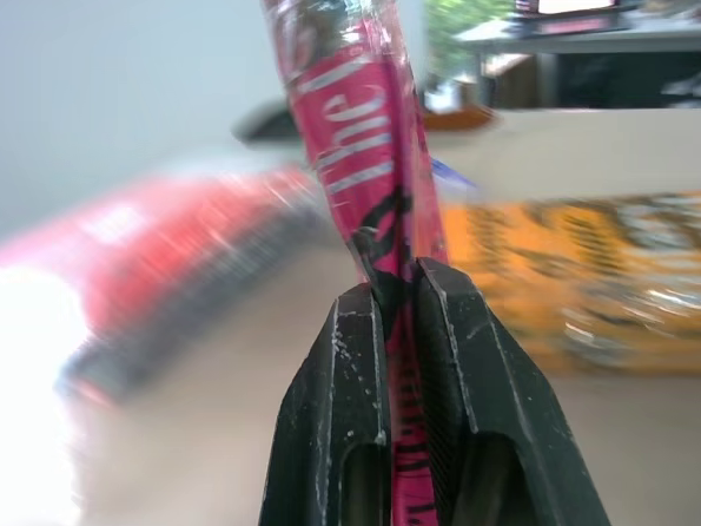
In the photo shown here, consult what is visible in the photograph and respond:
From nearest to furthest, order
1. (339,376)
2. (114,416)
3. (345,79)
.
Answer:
(339,376) < (345,79) < (114,416)

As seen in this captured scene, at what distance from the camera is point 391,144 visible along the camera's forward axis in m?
0.087

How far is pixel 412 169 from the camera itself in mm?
91

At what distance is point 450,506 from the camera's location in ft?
0.210

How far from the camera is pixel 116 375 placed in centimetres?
25.8

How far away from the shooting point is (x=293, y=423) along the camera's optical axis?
6.1 cm

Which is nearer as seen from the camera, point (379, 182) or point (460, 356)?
point (460, 356)

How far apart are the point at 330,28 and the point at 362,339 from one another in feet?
0.191

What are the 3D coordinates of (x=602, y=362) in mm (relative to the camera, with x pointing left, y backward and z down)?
(-121, -221, 48)

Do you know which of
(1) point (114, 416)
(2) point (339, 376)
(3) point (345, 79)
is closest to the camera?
(2) point (339, 376)

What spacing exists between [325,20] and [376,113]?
0.021m

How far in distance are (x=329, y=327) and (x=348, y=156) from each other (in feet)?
0.108

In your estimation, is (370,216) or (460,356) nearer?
(460,356)

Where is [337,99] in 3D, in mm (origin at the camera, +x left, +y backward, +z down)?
(2, -86, -30)

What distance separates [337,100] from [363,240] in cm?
2.6

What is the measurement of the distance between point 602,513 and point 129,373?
10.37 inches

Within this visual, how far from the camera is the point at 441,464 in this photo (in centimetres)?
6.5

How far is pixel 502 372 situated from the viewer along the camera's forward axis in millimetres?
63

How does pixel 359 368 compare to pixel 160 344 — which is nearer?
pixel 359 368

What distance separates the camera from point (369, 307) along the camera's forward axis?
0.077m

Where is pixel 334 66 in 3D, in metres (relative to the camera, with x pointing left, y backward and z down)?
(0.003, -0.086, -0.036)

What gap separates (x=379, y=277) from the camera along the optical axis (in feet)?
0.289
